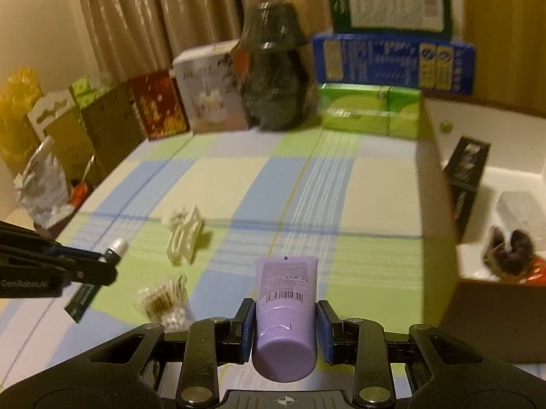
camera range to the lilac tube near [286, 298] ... 5.1 inches.
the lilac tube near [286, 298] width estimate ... 1.0 inches.
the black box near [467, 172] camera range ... 11.1 inches.
